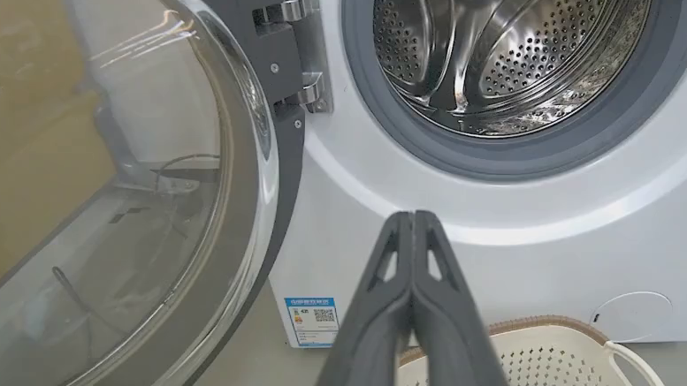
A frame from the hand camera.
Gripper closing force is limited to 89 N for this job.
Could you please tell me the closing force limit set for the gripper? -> The gripper's closing force limit is 89 N.
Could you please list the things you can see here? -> I can see a white washing machine with its round door open, a metal drum, a blue and white label, a cream basket with holes, and a gripper.
Find the distance between the white washing machine seen at (530, 245) and the camera. I need it in inches. Answer in JSON. -> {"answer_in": 19.2}
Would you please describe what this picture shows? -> A gripper points towards the front of a white front-loading washing machine whose door is swung open to the left, with a cream basket on the floor below.
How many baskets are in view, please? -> One basket
